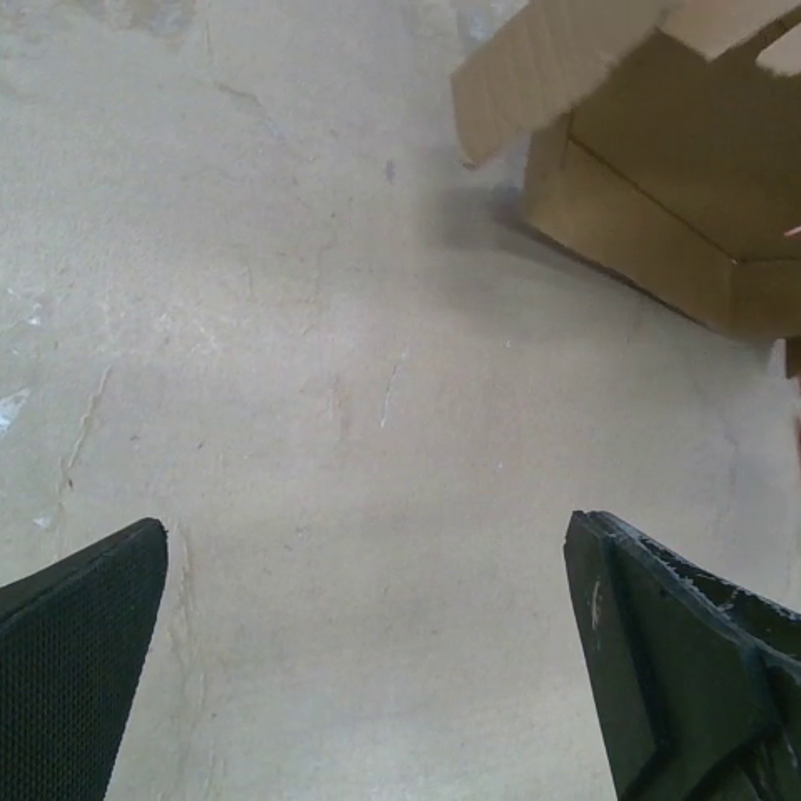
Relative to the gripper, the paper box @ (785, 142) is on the right.
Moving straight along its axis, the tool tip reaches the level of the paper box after twenty centimetres.
